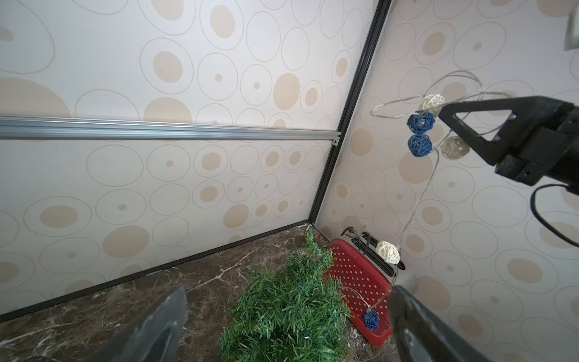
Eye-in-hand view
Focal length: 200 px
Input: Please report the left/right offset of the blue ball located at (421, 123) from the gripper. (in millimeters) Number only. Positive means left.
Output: -171
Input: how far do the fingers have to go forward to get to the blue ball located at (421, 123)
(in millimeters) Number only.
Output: 199
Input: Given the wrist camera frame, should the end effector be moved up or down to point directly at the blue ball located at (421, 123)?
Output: up
